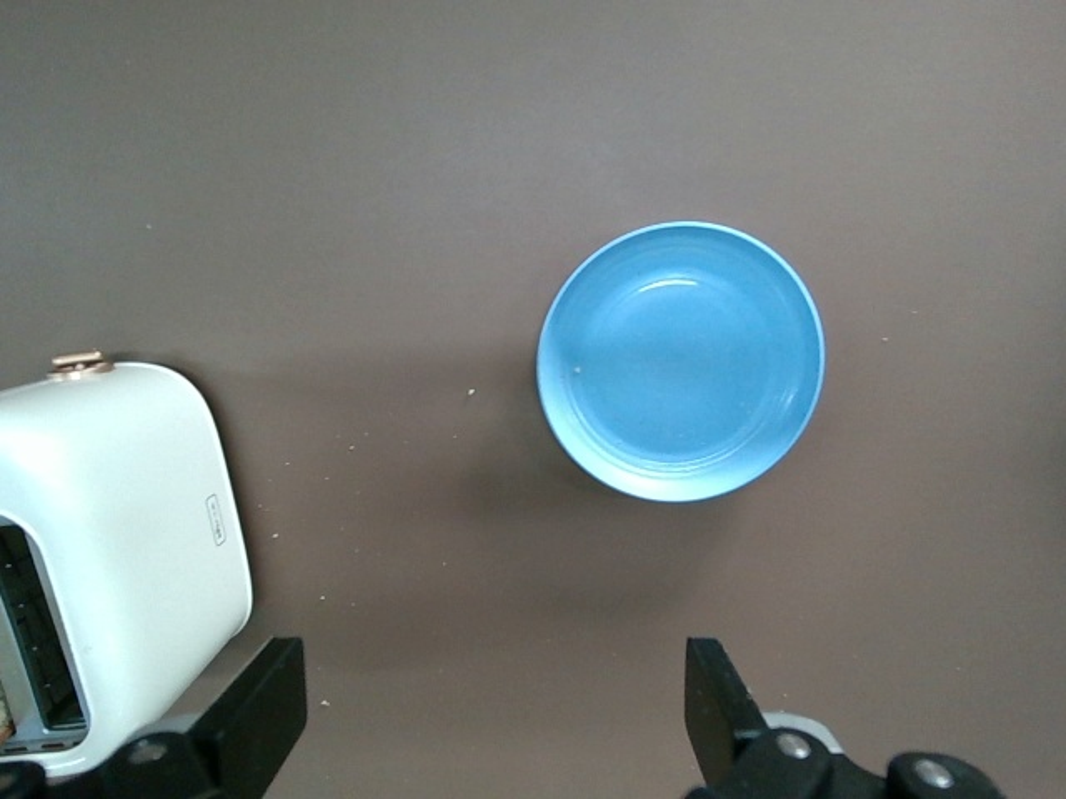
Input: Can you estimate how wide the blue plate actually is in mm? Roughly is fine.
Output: 196
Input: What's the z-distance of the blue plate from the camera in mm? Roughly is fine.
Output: 465
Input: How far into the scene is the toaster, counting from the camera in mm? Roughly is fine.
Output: 369
